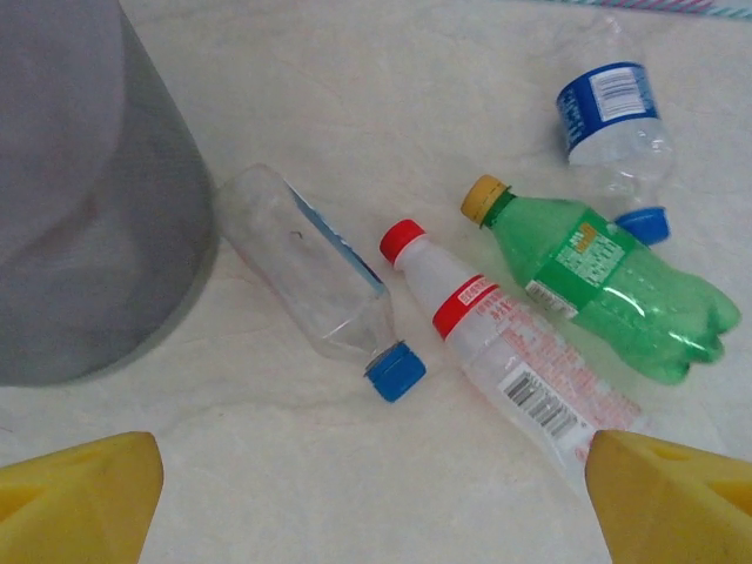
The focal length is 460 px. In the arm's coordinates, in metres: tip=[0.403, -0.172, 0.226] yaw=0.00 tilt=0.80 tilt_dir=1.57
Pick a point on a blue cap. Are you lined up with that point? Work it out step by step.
Blue cap: pixel (396, 371)
Spot straight below the gripper: (373, 453)
Offset right in the image ≈ 0.014 m
Offset up in the image ≈ 0.042 m
Image right, in the arm's axes = (cos(yaw), sin(yaw)) = (cos(0.00), sin(0.00)) = (1.000, 0.000)
Image up, in the arm's axes = (-sin(yaw), cos(yaw)) = (0.000, 1.000)
Move = offset right * image right + offset up * image up = 0.014 * (1.000, 0.000) + 0.042 * (0.000, 1.000) = (0.014, 0.042) m
New position = tip + move = (0.403, -0.172) + (0.014, 0.042) = (0.417, -0.130) m
Length of the move = sqrt(0.014^2 + 0.042^2) = 0.044 m
Lined up (within 0.02 m)? 0.044 >= 0.02, so no
